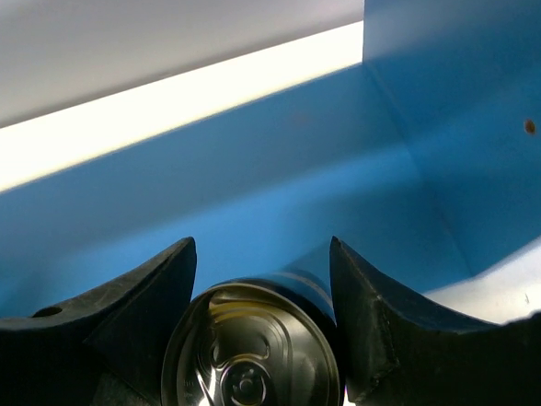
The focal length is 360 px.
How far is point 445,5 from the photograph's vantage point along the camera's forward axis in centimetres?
16.0

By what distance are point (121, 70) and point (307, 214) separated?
23.7 centimetres

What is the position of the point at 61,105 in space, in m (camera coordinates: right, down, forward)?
(-0.219, -0.102, 0.377)

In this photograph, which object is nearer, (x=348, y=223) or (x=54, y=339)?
(x=54, y=339)

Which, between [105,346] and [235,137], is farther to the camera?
[235,137]

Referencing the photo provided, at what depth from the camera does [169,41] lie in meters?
0.334

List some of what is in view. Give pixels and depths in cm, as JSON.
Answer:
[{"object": "dark can", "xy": [247, 362], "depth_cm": 10.4}]

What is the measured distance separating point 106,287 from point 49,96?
0.351m

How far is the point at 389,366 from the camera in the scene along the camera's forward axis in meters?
0.068

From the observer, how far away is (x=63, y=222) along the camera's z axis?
1.004ft

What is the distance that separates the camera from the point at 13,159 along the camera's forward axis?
0.352m

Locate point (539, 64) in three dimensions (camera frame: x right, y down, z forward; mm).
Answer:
(86, -44, 113)

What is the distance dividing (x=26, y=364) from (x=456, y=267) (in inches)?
9.37

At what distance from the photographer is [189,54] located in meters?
0.349

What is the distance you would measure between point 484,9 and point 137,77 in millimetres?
318

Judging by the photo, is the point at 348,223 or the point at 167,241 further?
the point at 167,241

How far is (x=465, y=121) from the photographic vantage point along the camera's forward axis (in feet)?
0.567

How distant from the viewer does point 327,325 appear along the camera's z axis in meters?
0.111
